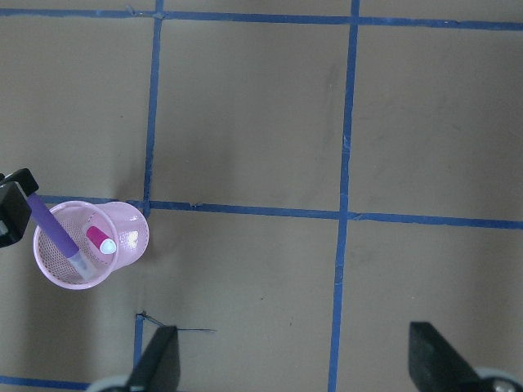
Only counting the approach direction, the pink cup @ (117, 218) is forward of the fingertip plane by 25.1 cm.
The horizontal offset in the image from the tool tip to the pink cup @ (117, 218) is 17.0 cm to the left.
